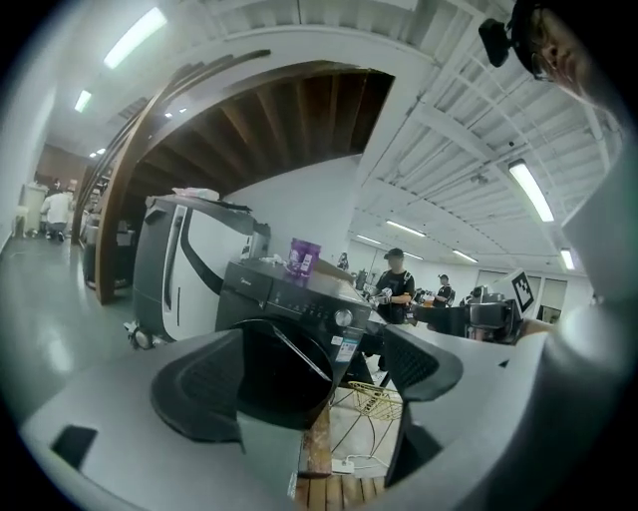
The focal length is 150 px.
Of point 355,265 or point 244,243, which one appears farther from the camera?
point 355,265

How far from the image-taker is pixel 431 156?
146.3cm

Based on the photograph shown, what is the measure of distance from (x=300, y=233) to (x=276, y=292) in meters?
1.443

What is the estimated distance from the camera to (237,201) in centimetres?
186.8

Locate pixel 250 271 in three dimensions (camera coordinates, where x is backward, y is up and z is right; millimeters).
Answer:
(-530, -56, -239)

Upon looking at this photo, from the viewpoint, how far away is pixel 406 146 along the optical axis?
1.511 metres

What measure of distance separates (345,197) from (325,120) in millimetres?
974

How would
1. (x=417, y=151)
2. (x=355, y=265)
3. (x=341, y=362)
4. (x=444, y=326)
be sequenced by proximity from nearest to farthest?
(x=444, y=326) → (x=341, y=362) → (x=417, y=151) → (x=355, y=265)

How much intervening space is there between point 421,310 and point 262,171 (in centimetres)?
211.6

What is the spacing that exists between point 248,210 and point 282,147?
3.302ft

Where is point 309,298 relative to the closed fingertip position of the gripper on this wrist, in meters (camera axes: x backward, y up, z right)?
(-0.410, -0.096, -0.029)

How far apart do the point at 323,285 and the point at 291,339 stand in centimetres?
26.0

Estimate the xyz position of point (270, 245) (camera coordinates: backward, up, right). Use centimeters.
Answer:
(-187.8, 15.1, -57.3)

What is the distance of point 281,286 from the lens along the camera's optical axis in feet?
1.714

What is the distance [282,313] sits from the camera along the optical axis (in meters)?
0.519

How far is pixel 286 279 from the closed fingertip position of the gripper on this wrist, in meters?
0.465

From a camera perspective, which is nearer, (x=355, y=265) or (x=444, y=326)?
(x=444, y=326)

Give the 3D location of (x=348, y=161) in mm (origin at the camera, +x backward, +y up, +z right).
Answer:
(-1887, 1352, 467)

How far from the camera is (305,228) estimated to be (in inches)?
74.87

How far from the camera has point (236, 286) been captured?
1.753ft

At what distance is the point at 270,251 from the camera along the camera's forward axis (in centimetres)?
187.9

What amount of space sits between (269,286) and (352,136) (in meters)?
2.049

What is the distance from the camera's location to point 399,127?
3.530ft

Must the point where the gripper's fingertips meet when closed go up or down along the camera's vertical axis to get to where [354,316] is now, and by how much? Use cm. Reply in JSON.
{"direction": "down", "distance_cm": 16.7}

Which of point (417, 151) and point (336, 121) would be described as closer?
point (336, 121)

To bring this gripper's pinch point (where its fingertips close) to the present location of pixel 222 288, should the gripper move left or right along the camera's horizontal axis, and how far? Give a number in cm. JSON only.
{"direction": "left", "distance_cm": 38.0}

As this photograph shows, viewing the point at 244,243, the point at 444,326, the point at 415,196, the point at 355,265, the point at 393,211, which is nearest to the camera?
the point at 444,326
